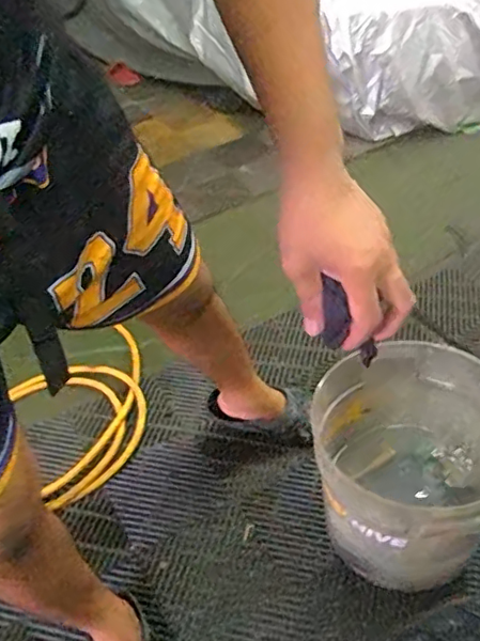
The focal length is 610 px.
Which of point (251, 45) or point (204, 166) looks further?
point (204, 166)

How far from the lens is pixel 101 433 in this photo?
1.261 metres

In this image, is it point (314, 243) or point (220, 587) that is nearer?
point (314, 243)

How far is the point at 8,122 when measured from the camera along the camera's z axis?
45.6 centimetres

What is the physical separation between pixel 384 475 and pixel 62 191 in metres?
0.804

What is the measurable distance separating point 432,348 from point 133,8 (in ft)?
5.977

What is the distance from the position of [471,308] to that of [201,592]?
0.920 meters

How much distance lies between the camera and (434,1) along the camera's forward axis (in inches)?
71.20

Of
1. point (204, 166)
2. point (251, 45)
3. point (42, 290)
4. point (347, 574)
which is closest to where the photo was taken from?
point (251, 45)

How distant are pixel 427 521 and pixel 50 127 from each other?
0.635m

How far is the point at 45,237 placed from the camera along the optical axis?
0.543 metres

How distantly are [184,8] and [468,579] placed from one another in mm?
2034

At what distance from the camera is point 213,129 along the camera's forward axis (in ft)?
7.375

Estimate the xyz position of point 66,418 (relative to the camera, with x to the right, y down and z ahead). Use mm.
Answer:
(-363, 206, 1276)

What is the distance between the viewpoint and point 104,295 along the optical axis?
0.662 m

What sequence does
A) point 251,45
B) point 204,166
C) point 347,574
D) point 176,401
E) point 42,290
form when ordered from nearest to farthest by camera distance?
point 251,45 → point 42,290 → point 347,574 → point 176,401 → point 204,166

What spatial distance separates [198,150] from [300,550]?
1.574 meters

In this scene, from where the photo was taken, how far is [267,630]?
96.0 cm

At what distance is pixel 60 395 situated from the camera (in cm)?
131.2

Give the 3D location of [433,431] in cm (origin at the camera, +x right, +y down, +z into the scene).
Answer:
(33.6, 19.2, 103.5)

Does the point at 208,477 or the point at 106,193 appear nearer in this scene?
the point at 106,193

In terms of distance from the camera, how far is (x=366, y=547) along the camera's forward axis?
90.7 centimetres

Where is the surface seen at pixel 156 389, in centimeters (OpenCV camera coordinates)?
(-18.5, 15.4, 134.8)
